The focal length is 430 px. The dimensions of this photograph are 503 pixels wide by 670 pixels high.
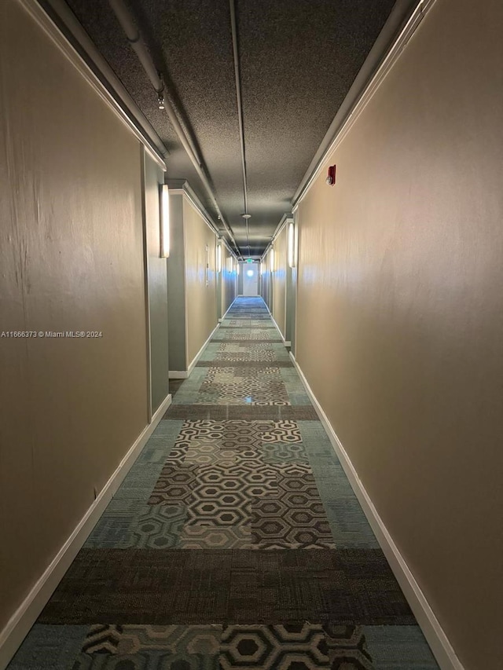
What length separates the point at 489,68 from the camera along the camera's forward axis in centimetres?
126

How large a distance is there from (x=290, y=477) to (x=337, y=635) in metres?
1.31

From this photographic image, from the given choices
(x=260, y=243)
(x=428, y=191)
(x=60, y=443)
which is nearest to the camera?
(x=428, y=191)

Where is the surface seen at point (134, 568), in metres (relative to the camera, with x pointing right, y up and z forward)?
(-0.56, -1.11, 2.04)

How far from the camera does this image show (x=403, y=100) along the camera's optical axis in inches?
78.7

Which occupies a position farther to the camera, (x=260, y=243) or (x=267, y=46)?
(x=260, y=243)

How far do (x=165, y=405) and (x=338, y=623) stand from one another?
2972 mm

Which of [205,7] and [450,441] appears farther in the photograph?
[205,7]

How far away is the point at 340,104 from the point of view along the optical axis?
309 cm

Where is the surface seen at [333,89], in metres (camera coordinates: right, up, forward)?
(0.55, 1.63, 2.84)

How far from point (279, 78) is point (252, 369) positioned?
4249 millimetres

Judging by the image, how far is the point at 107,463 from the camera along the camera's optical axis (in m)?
2.64

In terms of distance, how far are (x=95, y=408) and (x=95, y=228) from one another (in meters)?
1.03

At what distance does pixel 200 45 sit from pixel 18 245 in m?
1.49

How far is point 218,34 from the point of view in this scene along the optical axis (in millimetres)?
2176

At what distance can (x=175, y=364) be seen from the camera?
5.83 m

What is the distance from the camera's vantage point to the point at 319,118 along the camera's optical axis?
338cm

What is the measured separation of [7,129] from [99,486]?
1889 millimetres

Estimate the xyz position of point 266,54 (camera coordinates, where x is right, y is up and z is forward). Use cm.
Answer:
(9, 156, 238)

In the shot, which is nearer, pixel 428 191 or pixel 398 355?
pixel 428 191

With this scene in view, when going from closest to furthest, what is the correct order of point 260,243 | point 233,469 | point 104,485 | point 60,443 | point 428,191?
point 428,191
point 60,443
point 104,485
point 233,469
point 260,243

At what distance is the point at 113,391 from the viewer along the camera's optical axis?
2795 millimetres

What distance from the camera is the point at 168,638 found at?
165 centimetres
